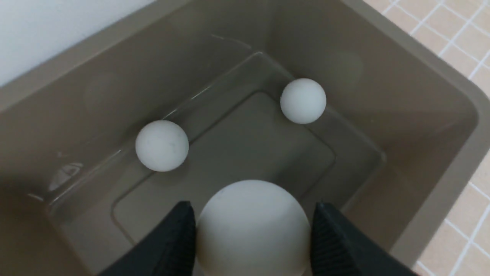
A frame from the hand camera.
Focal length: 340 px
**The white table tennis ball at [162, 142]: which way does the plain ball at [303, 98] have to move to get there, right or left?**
left

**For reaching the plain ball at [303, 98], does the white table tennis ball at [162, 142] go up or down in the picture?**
up

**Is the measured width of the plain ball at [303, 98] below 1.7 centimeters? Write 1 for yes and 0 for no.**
0

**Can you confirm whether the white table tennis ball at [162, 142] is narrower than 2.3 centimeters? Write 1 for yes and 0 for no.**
0

